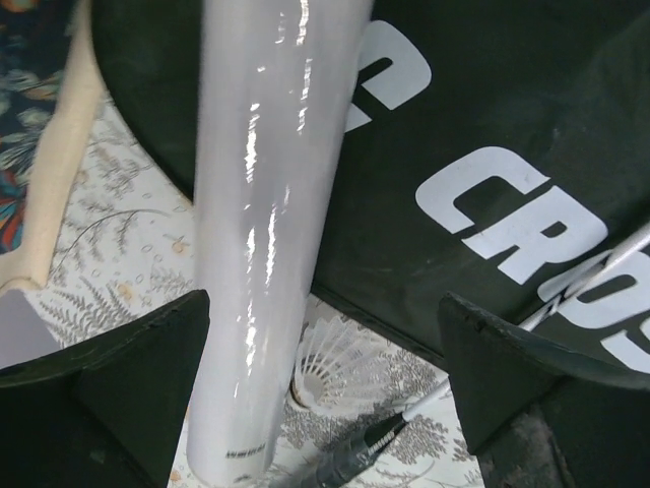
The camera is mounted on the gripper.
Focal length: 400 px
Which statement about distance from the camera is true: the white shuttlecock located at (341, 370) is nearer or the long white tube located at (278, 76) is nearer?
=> the long white tube is nearer
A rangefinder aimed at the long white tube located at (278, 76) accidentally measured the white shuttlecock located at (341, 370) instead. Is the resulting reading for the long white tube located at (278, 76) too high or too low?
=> too high
